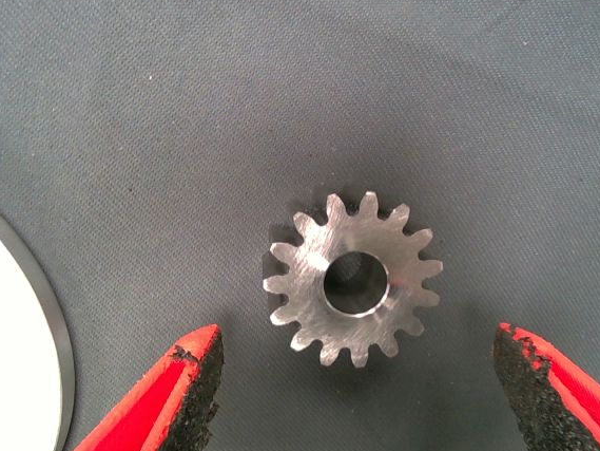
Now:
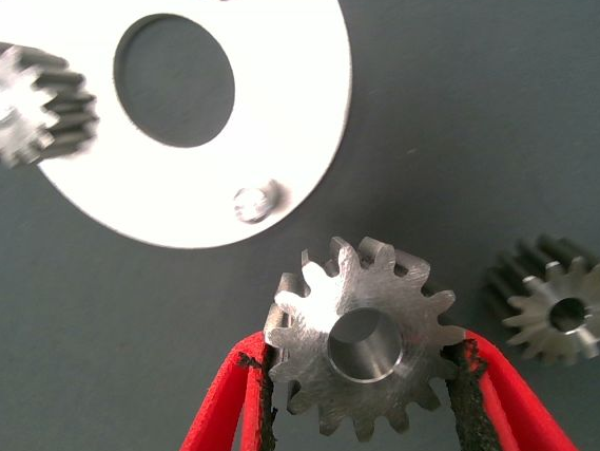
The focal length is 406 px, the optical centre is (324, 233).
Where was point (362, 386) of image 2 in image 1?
moved
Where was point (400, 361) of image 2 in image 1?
moved
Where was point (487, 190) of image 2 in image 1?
[306, 444]
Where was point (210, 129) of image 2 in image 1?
out of view
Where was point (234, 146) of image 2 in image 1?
out of view
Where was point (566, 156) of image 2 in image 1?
[401, 386]
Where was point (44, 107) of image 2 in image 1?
out of view
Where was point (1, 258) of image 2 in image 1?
out of view
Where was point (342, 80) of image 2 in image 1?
[48, 352]
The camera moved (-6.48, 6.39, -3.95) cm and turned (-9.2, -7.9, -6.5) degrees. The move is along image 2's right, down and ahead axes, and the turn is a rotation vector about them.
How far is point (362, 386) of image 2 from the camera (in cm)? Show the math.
Match in image 1: it moved, so can't triangulate
Depth by eye ≈ 8.3 cm
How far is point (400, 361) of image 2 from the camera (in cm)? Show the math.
Match in image 1: it moved, so can't triangulate
Depth by eye ≈ 8.3 cm
